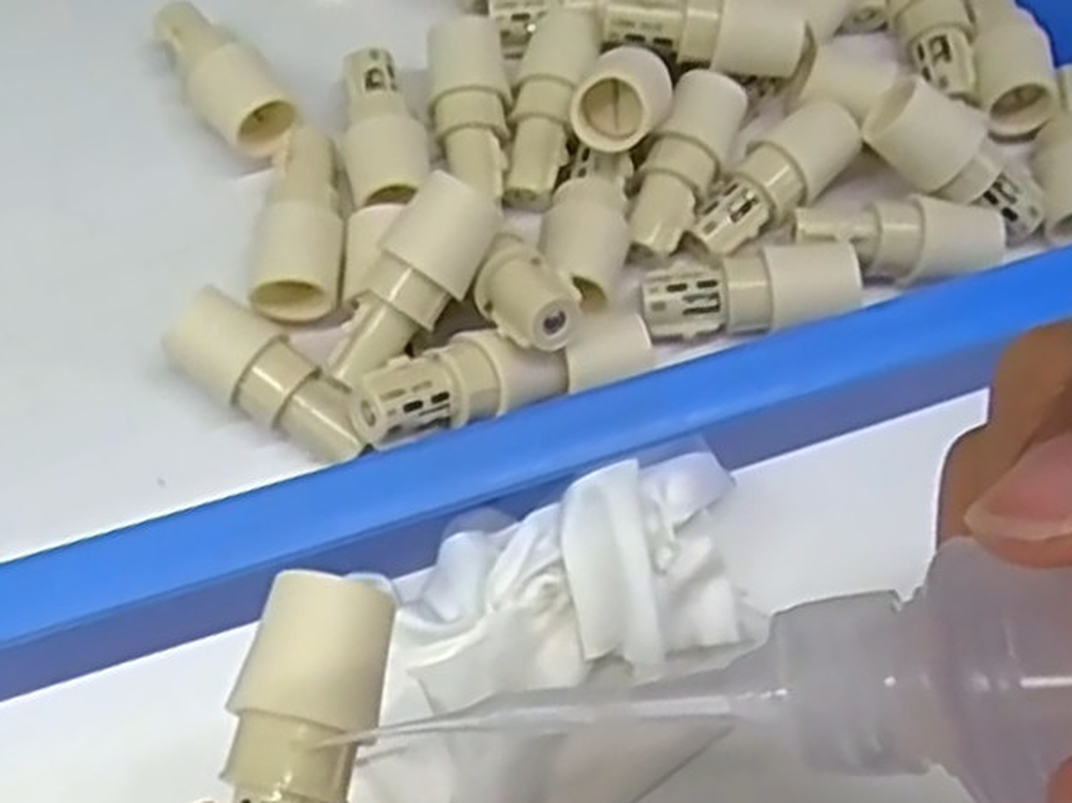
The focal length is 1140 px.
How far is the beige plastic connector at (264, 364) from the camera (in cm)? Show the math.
Edge pixels: (169, 329), (365, 448)
Physical size ≈ 5.6 cm
Apparent size = √((365 − 169)² + (448 − 329)²) = 229 px
Distance from the camera = focal length × physical size / apparent size = 1140 × 5.6 / 229 = 27.9 cm
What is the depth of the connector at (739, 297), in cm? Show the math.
Edge pixels: (642, 311), (860, 270)
Physical size ≈ 5.7 cm
Apparent size = √((860 − 642)² + (311 − 270)²) = 222 px
Distance from the camera = focal length × physical size / apparent size = 1140 × 5.7 / 222 = 29.3 cm
